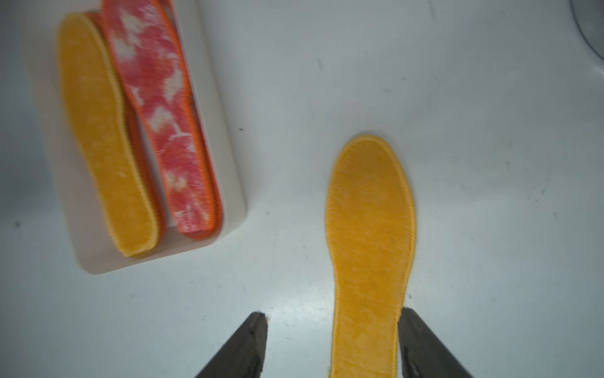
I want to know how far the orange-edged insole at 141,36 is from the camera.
Around 20.5 cm.
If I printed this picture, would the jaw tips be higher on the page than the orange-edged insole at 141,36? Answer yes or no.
No.
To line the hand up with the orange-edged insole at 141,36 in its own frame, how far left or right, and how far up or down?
Left by 17.3 cm, up by 12.7 cm.
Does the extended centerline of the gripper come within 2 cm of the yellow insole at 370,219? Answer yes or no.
No.
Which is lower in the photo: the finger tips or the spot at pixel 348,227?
The finger tips.
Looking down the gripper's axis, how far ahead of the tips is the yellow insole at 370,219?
Around 9.5 cm.
